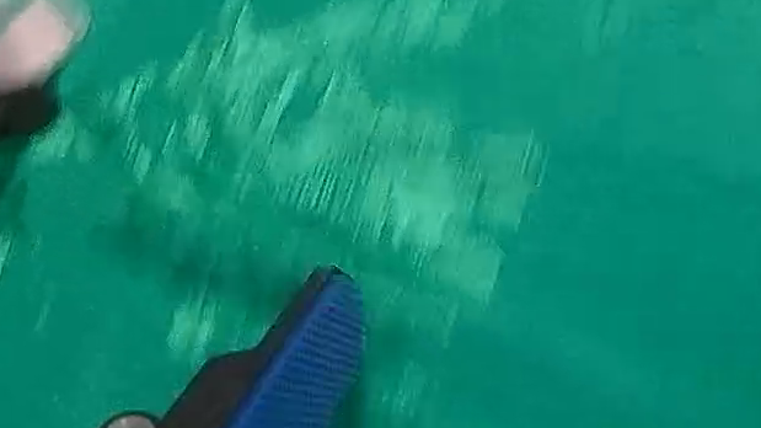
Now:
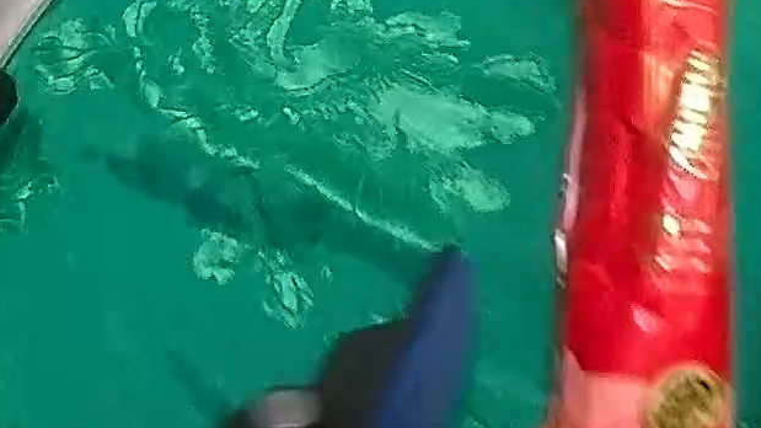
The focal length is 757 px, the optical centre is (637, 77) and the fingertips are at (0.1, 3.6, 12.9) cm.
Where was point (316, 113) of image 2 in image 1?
[307, 189]
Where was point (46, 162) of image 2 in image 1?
[26, 223]
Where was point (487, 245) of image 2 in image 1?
[473, 319]
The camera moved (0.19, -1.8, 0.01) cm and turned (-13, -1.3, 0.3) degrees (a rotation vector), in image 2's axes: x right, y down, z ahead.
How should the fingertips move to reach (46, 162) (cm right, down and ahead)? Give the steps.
In image 1: (26, 223)
Lens distortion: too large to triangulate
Depth ≈ 15.7 cm
Right of the camera ≈ -16.0 cm
Down from the camera ≈ 2.3 cm
Offset = (right, down, depth) − fingertips = (-16.0, 2.3, 15.7) − (0.1, 3.6, 12.9) = (-16.1, -1.3, 2.8) cm
Would the fingertips close on that exact spot? no
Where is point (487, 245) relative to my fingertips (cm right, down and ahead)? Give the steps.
In image 1: (473, 319)
Lens distortion: noticeable, but triangulation still works here
Corrected for the turn = (473, 319) rotated by (13, 1.3, -0.3) degrees = (499, 140)
Disparity in y = 140 − 245 = -105 px
Pixels from centre = 140 − 77 = 63 px
Depth = (focal length × move down − pixels from centre × move ahead) / disparity = (757 × (-1.8) − 63 × 0.01) / (-105) = (-1362.6 − 0.63) / (-105) = -1363.23 / (-105) = 13.0 cm
Right of the camera ≈ -2.7 cm
Down from the camera ≈ 3.0 cm
Offset = (right, down, depth) − fingertips = (-2.7, 3.0, 13.0) − (0.1, 3.6, 12.9) = (-2.8, -0.6, 0.1) cm
Would the fingertips close on that exact spot? maybe
